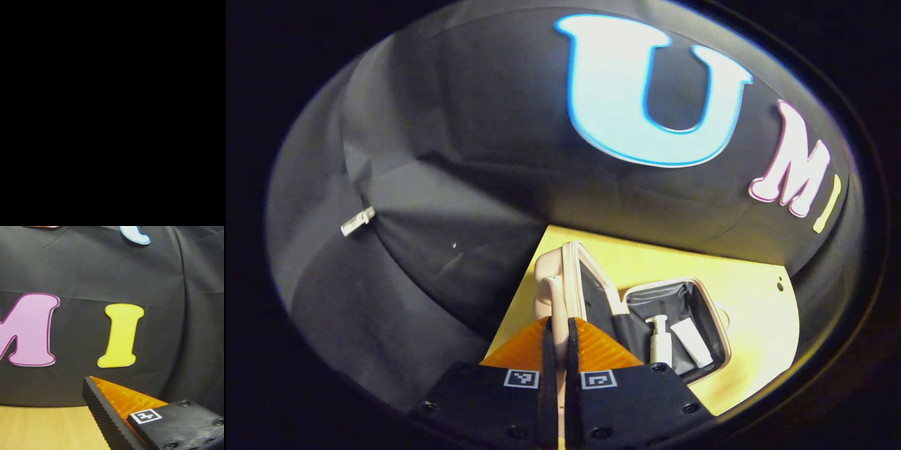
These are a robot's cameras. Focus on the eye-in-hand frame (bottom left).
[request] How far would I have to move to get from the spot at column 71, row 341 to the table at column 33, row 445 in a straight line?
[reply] I'd say 45.7cm.
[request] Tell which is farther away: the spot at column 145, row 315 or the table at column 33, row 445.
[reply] The farther one is the spot at column 145, row 315.
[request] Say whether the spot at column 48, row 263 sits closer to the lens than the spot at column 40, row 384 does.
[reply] yes
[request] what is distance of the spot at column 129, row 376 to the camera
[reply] Around 76.9cm.
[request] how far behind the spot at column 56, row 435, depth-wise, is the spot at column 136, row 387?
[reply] It's 28.6cm farther away.
